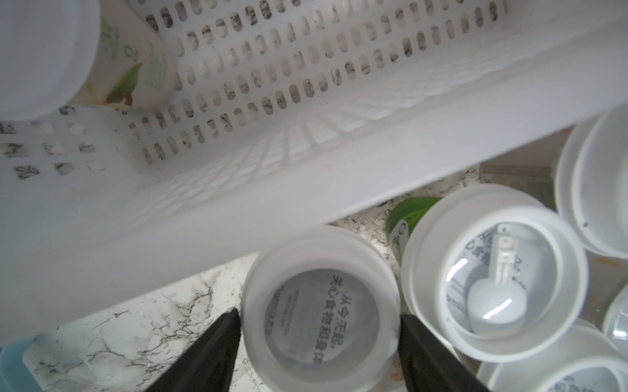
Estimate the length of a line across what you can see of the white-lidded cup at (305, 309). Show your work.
Actual size: about 6.0 cm
Opposite edges: (241, 309), (399, 309)
Size in the image = 399 - 241 = 158 px
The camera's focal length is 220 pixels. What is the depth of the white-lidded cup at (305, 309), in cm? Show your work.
Depth = focal length * actual size / size in the image = 220 * 6.0 / 158 = 8.4 cm
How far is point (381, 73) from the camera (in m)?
0.14
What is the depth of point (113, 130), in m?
0.14
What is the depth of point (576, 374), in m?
0.09
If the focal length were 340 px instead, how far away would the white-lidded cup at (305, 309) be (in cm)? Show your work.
Depth = focal length * actual size / size in the image = 340 * 6.0 / 158 = 12.9 cm
